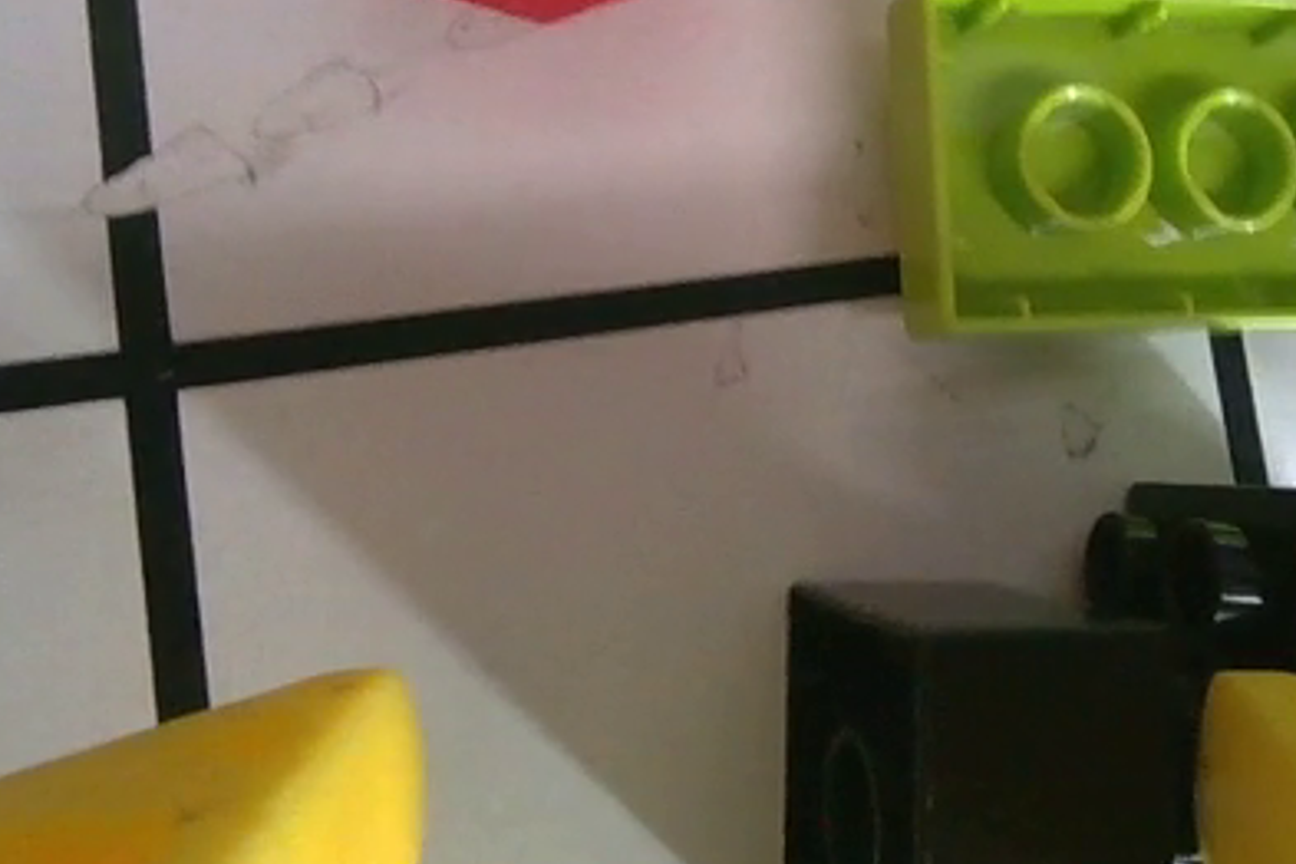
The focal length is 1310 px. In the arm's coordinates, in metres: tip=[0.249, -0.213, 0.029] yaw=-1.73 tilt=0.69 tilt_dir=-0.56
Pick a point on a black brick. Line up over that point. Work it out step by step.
Black brick: at (964, 783)
Going straight down, the gripper lands at: (795, 730)
Error right in the picture ~ 0.008 m
Error up in the picture ~ -0.002 m
Picture right, in the arm's axes = (cos(yaw), sin(yaw)) = (cos(-1.73), sin(-1.73)) = (-0.159, -0.987)
Picture up, in the arm's axes = (-sin(yaw), cos(yaw)) = (0.987, -0.159)
Move = error right * picture right + error up * picture up = 0.008 * (-0.159, -0.987) + (-0.002) * (0.987, -0.159) = (-0.003, -0.008) m
Target = tip + move = (0.249, -0.213) + (-0.003, -0.008) = (0.246, -0.221) m
Length of the move = sqrt((-0.003)**2 + (-0.008)**2) = 0.009 m
Lined up already (within 0.02 m)? 0.009 < 0.02, so yes
